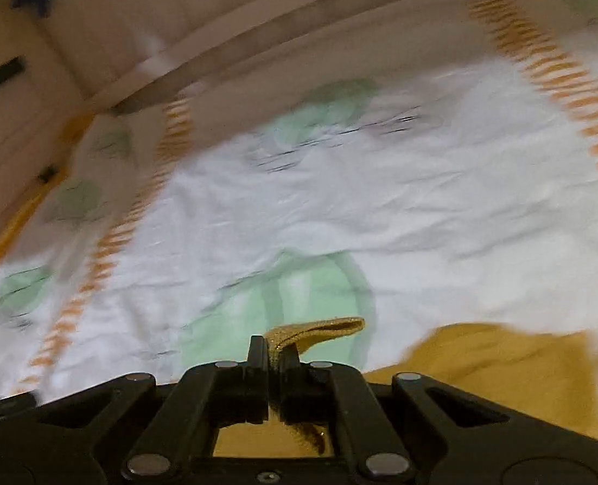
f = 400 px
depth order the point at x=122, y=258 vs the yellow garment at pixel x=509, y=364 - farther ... The point at x=122, y=258
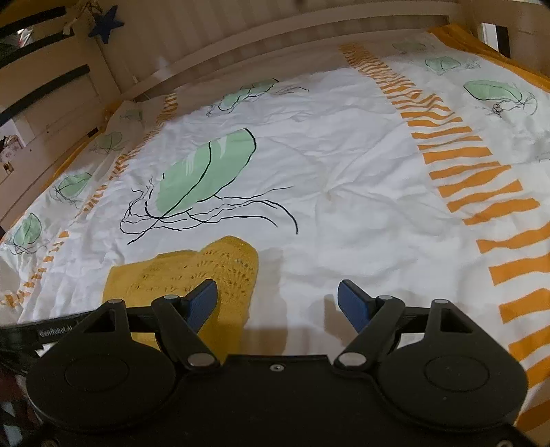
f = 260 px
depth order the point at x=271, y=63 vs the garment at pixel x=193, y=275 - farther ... The point at x=271, y=63
